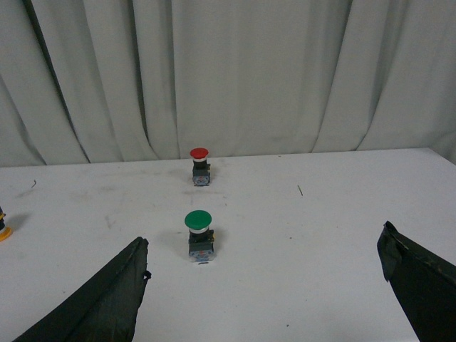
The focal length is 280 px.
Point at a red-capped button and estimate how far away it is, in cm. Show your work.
Position in the image: (198, 153)
Endpoints: (190, 153), (208, 153)
Apparent size = 208 − 190 = 18 px
Real size ≈ 3.6 cm
Depth = focal length × real size / apparent size = 280 × 3.6 / 18 = 56.0 cm
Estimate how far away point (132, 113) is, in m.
0.621
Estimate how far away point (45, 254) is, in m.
0.450
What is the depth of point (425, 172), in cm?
63.6
